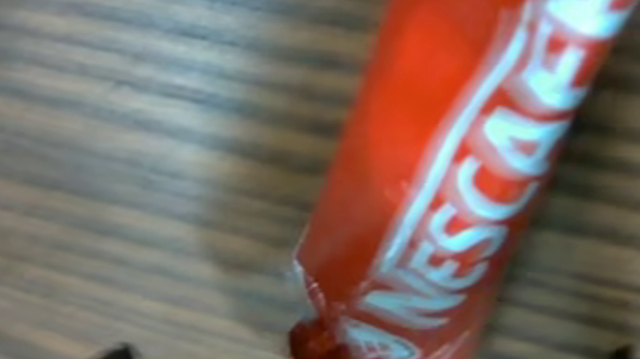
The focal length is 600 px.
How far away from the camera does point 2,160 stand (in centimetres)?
10.2

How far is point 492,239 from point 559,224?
0.015 metres

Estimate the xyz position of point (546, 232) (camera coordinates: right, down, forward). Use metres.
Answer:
(0.030, 0.007, 0.077)

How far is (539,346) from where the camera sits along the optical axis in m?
0.093

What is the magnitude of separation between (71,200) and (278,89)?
49 mm

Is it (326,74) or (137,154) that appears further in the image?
(137,154)

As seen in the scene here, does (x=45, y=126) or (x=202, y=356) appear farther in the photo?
(x=202, y=356)

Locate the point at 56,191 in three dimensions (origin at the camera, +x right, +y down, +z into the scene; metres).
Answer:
(-0.043, 0.002, 0.104)

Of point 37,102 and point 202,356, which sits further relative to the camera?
point 202,356

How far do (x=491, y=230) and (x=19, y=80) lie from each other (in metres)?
0.068

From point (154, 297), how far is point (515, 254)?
2.75 inches

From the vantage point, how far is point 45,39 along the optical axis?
81mm

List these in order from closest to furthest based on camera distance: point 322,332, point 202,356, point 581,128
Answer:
1. point 581,128
2. point 322,332
3. point 202,356

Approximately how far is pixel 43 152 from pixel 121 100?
0.072 feet

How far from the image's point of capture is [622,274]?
0.078 m

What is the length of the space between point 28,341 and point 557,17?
145 millimetres

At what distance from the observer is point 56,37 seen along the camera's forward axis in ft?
0.262

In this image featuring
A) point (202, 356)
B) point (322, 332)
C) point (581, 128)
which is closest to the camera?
point (581, 128)

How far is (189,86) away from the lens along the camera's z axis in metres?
0.078

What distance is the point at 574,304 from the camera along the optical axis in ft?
0.277

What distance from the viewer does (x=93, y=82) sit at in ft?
0.273

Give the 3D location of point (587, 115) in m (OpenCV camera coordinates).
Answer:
(0.029, -0.007, 0.063)

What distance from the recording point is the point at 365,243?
7.1 centimetres
